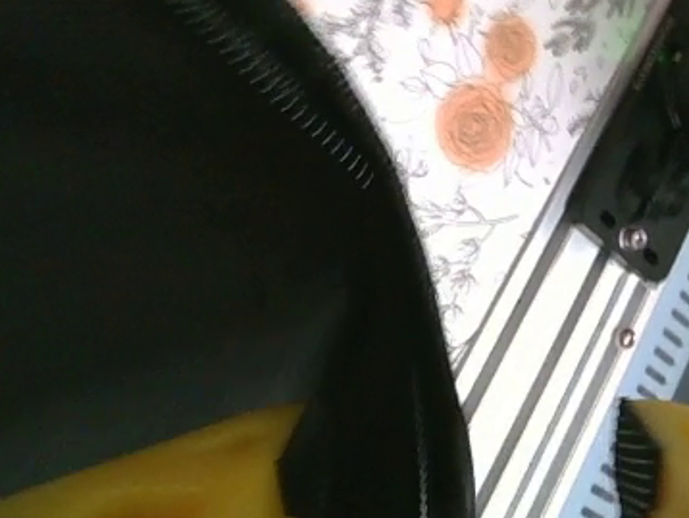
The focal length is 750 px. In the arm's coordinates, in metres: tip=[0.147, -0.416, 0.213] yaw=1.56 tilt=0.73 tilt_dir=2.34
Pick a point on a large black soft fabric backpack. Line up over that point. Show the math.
Large black soft fabric backpack: pixel (124, 224)
Going straight down, the gripper lands at: (168, 286)
Gap right in the picture ≈ -0.014 m
Gap up in the picture ≈ 0.021 m
Picture right, in the arm's axes = (cos(yaw), sin(yaw)) = (cos(1.56), sin(1.56)) = (0.011, 1.000)
Picture up, in the arm's axes = (-sin(yaw), cos(yaw)) = (-1.000, 0.011)
Move = gap right × picture right + gap up × picture up = -0.014 × (0.011, 1.000) + 0.021 × (-1.000, 0.011) = (-0.021, -0.014) m
Goal = tip + move = (0.147, -0.416) + (-0.021, -0.014) = (0.126, -0.430) m
Distance to move = √((-0.021)² + (-0.014)²) = 0.025 m
Lined up before moving (within 0.02 m)? 0.025 ≥ 0.02, so no
